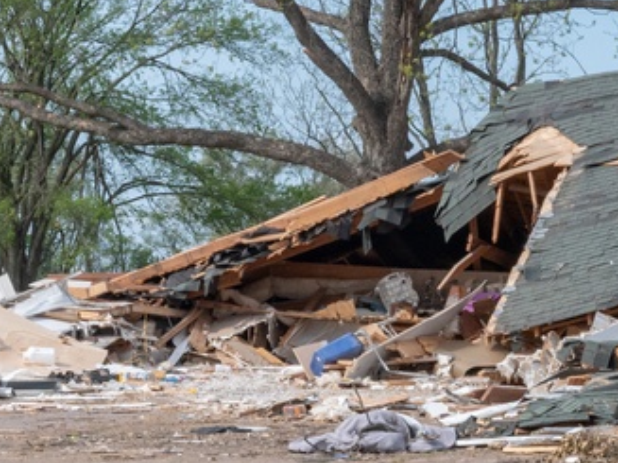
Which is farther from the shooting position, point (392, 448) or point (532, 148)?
point (532, 148)

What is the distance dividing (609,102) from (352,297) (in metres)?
5.19

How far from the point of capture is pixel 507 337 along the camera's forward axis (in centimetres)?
2129

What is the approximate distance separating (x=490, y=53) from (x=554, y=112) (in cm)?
2134

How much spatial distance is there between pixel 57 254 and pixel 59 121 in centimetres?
1301

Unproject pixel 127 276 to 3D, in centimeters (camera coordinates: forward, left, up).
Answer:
(2887, 288, -73)

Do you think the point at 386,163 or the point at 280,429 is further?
the point at 386,163

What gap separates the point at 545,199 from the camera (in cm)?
2388

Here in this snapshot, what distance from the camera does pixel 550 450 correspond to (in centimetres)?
1403

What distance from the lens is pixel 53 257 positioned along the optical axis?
5035 cm

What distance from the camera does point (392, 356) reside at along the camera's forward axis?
2279 centimetres

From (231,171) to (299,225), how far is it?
22.5 metres

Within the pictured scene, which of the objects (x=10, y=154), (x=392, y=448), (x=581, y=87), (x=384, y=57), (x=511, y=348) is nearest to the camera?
(x=392, y=448)

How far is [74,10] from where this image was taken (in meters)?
46.7

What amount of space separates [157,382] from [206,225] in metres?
24.6

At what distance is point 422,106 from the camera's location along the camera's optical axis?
1699 inches

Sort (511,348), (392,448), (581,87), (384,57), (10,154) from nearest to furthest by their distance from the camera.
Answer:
(392,448) < (511,348) < (581,87) < (384,57) < (10,154)

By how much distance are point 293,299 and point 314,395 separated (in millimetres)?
8165

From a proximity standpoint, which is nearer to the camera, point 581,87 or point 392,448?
point 392,448

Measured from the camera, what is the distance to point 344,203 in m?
26.9

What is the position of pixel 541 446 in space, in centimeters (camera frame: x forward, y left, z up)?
(1437, -177, -165)

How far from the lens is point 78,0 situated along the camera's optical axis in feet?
153

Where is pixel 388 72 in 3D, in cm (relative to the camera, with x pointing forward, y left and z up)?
(3455, -148, 299)
